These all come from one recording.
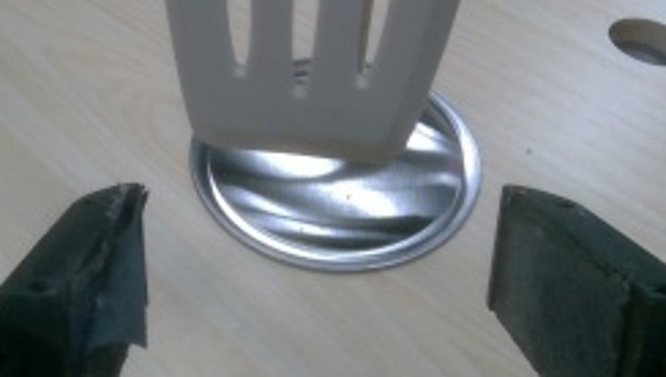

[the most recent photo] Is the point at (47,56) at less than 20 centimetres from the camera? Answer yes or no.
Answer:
no
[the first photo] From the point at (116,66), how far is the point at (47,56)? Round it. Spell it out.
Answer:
four centimetres
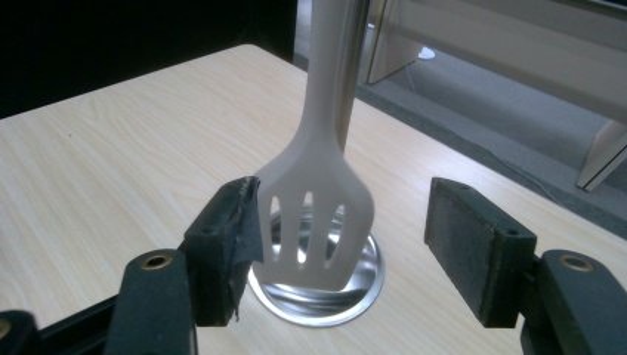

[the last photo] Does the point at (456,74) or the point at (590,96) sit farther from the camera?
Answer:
the point at (456,74)
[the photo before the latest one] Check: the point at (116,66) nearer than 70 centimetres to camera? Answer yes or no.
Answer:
yes
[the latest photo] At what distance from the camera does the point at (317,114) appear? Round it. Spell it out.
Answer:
fourteen centimetres
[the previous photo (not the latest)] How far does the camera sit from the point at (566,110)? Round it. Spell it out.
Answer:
thirty-four centimetres
